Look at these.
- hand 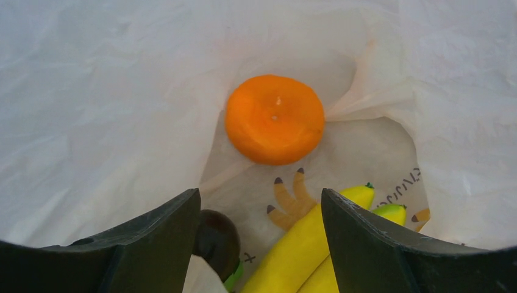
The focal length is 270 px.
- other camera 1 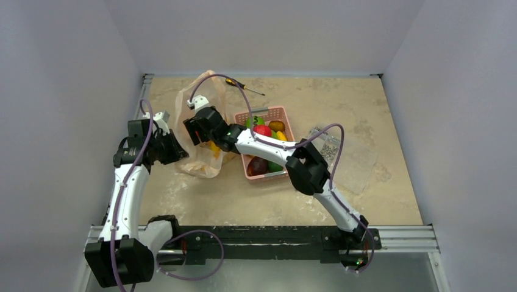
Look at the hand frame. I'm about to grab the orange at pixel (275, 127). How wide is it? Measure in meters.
~0.10 meters
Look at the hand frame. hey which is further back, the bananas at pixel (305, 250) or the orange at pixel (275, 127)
the orange
